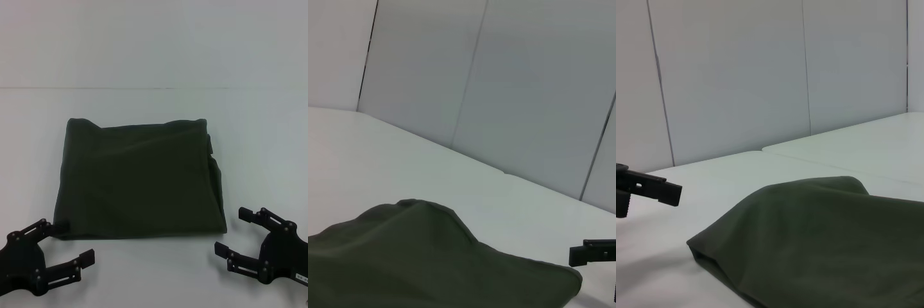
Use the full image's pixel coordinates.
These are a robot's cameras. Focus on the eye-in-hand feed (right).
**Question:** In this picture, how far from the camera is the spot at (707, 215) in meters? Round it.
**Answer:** 0.54

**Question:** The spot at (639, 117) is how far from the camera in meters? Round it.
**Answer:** 0.79

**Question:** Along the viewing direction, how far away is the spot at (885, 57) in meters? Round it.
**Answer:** 1.16

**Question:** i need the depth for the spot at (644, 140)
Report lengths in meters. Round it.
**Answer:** 0.80

